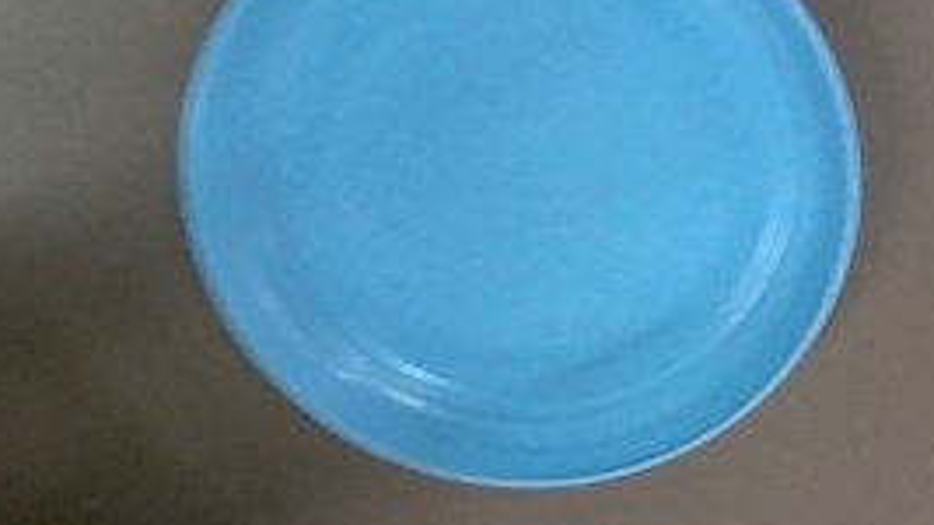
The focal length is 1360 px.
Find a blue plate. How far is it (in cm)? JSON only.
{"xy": [522, 159], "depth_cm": 41.5}
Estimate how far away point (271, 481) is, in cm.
46.9
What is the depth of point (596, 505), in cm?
48.0
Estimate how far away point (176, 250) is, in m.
0.430
